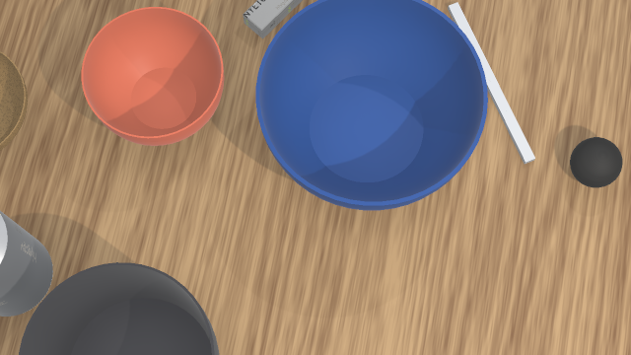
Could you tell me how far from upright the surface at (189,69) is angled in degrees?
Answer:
50 deg
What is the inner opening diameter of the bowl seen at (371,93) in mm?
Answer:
164 mm
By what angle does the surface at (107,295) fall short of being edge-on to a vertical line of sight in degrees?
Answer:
7 deg
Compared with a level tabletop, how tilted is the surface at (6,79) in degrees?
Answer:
40 deg
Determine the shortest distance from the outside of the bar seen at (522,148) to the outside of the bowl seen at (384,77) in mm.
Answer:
45 mm
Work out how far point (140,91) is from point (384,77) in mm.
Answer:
201 mm
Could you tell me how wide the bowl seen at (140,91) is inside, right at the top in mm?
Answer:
106 mm
